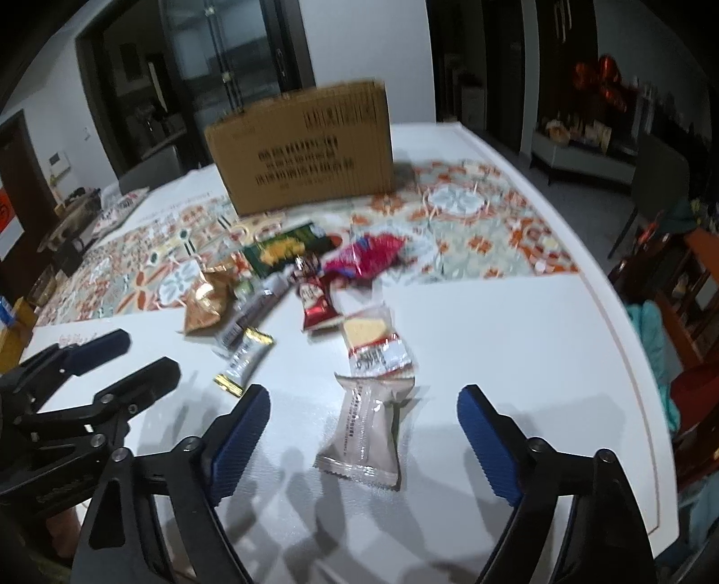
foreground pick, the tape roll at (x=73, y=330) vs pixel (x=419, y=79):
Not in frame
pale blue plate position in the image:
Not visible
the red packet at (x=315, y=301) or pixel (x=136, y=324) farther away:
Pixel (x=136, y=324)
